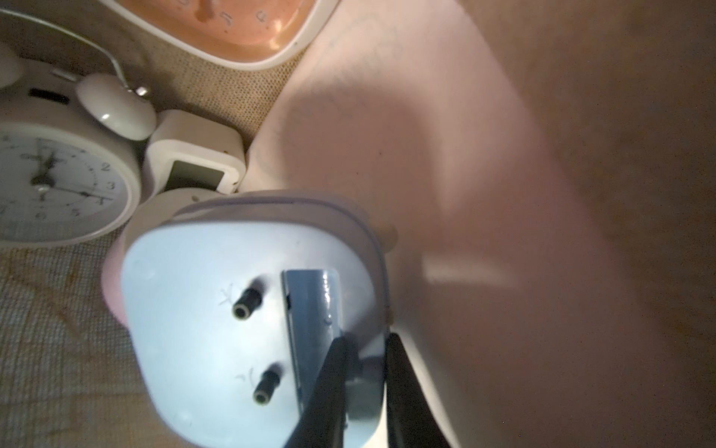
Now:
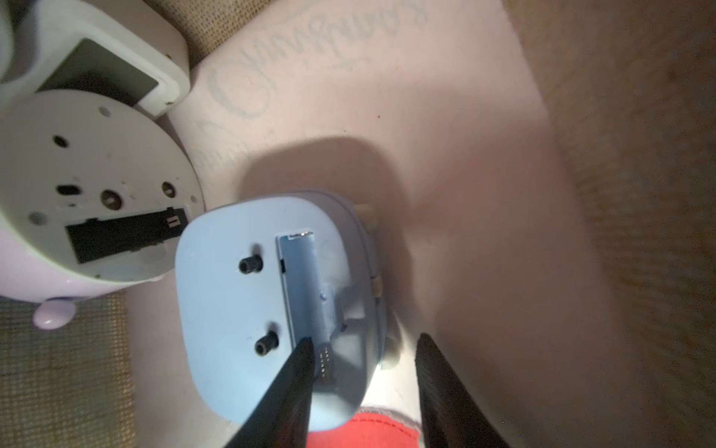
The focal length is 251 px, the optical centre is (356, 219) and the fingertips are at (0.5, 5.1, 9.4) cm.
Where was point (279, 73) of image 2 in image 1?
[300, 138]
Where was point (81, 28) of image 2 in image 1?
[171, 155]
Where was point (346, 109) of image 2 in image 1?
[354, 153]
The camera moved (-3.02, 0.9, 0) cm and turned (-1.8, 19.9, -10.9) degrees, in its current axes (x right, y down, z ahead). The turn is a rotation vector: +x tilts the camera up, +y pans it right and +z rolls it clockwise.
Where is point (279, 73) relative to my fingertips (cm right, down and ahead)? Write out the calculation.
Same point in image 1: (300, 138)
Lens distortion: small
Without the rotation = (300, 138) rotated by (1.8, -19.9, 10.9) degrees = (217, 97)
Parallax in x = 217 - 279 = -62 px
Pixels from centre = 217 - 356 = -139 px
Depth = (focal length · move right - pixels from centre · move ahead) / parallax = (251 · (-3.02) - (-139) · 0) / (-62) = (-758.02 - 0) / (-62) = -758.02 / (-62) = 12.2 cm
Right of the camera ≈ -3.7 cm
Down from the camera ≈ -6.6 cm
From the fingertips = (right, down, depth) - fingertips = (-3.7, -6.6, 12.2) - (0.5, 5.1, 9.4) = (-4.2, -11.7, 2.8) cm
Between the fingers? no
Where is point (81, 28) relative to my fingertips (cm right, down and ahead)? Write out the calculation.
Same point in image 1: (171, 155)
Lens distortion: small
Without the rotation = (171, 155) rotated by (1.8, -19.9, 10.9) degrees = (4, 56)
Parallax in x = 4 - 81 = -77 px
Pixels from centre = 4 - 356 = -352 px
Depth = (focal length · move right - pixels from centre · move ahead) / parallax = (251 · (-3.02) - (-352) · 0) / (-77) = (-758.02 - 0) / (-77) = -758.02 / (-77) = 9.8 cm
Right of the camera ≈ -10.9 cm
Down from the camera ≈ -7.0 cm
From the fingertips = (right, down, depth) - fingertips = (-10.9, -7.0, 9.8) - (0.5, 5.1, 9.4) = (-11.4, -12.1, 0.4) cm
Between the fingers? no
